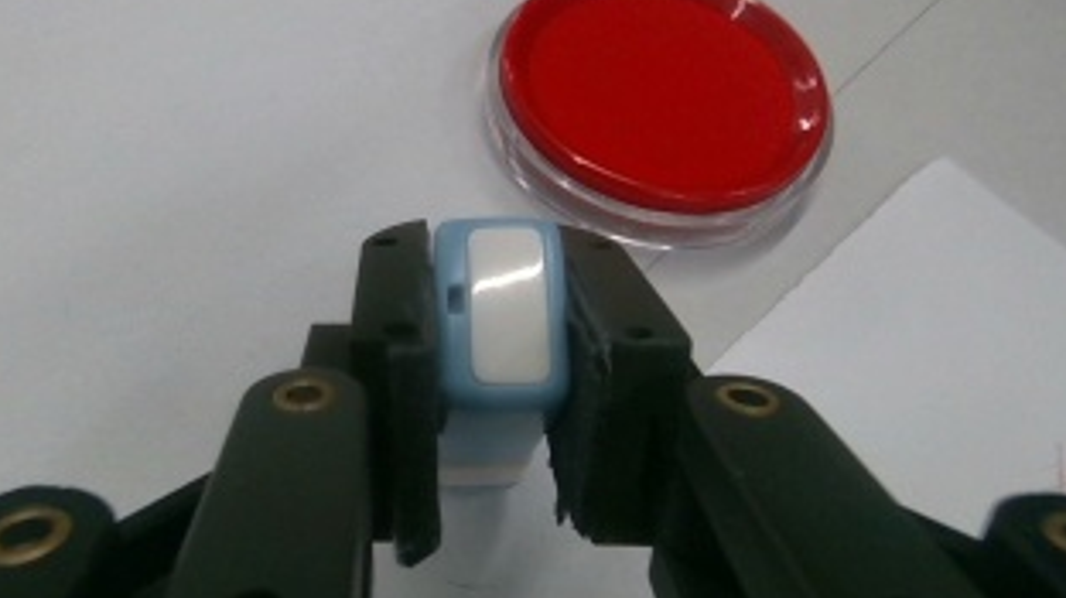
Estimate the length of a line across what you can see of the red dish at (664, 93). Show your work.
Actual span ≈ 7.2 cm
Edge pixels: (517, 16), (804, 159)
Span in the image = √((804 - 517)² + (159 - 16)²) = 321 px
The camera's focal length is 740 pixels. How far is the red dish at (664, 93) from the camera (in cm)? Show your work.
Distance = focal length · actual span / span in the image = 740 · 7.2 / 321 = 16.6 cm
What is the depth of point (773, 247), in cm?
16.6
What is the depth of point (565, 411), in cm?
9.8
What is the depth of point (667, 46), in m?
0.175
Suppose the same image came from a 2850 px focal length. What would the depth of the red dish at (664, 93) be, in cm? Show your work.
Distance = focal length · actual span / span in the image = 2850 · 7.2 / 321 = 63.9 cm
